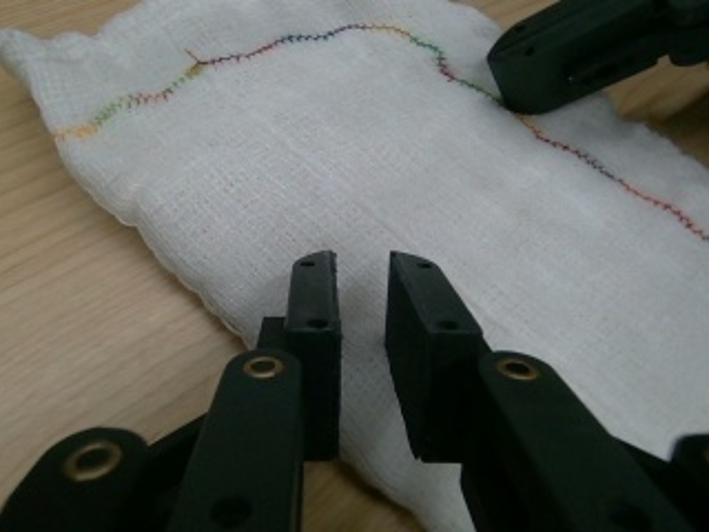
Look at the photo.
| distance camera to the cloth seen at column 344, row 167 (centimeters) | 11.9 |
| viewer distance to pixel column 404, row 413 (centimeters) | 8.4 |
